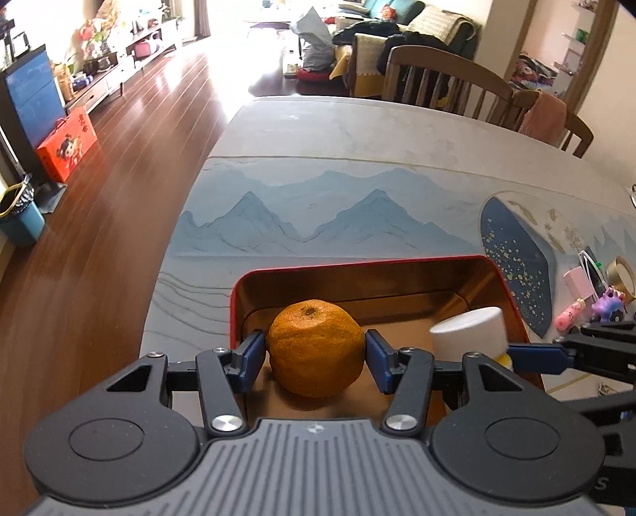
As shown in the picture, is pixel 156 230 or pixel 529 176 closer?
pixel 529 176

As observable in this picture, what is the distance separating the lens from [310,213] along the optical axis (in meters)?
0.286

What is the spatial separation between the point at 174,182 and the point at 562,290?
5.304ft

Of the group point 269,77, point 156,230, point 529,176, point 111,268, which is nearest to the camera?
point 529,176

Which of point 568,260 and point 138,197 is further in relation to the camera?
point 138,197

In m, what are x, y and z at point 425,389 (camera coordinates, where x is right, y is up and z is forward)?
(0.031, -0.035, 0.074)

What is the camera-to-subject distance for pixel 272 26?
2.178 metres

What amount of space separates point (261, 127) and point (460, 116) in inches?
14.54

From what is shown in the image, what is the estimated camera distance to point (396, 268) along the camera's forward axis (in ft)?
0.618

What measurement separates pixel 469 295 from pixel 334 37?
2.269 m

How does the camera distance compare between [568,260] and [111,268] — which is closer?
[568,260]

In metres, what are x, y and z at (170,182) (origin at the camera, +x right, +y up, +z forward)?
(-0.766, 0.440, 1.415)

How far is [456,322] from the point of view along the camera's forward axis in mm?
145

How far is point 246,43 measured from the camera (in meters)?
2.402

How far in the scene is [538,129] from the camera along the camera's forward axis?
770mm

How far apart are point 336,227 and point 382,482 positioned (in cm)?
24.7

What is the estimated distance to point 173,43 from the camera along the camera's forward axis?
8.929 ft

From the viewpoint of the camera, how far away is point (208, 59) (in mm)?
2660

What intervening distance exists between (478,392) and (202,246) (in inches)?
9.57

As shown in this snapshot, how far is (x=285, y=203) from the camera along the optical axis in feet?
0.953

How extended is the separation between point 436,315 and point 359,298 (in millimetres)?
70

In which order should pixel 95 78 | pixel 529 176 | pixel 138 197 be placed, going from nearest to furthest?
1. pixel 529 176
2. pixel 138 197
3. pixel 95 78

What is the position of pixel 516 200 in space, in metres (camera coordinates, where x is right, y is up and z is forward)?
(0.282, 0.090, 0.339)
